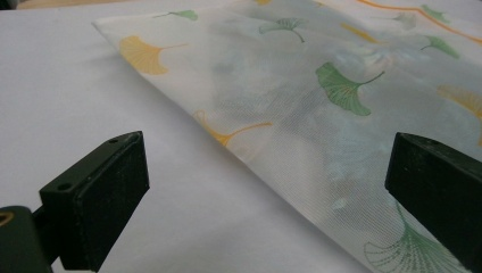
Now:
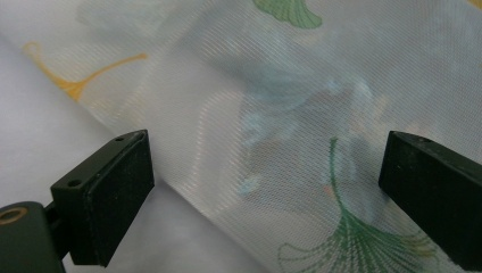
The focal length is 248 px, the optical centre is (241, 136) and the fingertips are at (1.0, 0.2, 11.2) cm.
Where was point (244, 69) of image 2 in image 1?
[325, 137]
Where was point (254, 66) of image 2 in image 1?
[331, 135]
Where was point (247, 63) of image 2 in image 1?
[326, 133]
